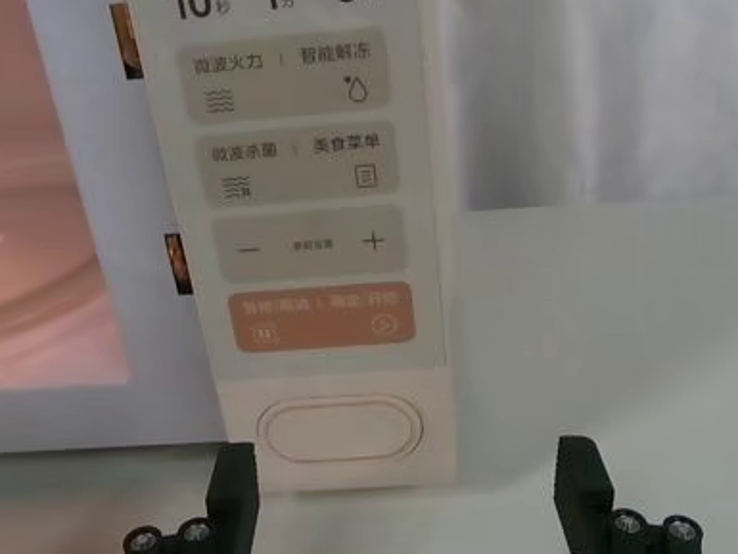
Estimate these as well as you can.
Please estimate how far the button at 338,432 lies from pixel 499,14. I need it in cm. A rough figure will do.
36
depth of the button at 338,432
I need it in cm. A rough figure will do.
27
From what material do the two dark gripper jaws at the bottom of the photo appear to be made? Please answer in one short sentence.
They appear to be made of black plastic.
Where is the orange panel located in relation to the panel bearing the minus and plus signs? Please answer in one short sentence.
The orange panel is directly below the panel bearing the minus and plus signs.
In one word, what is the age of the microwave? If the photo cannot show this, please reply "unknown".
Unknown
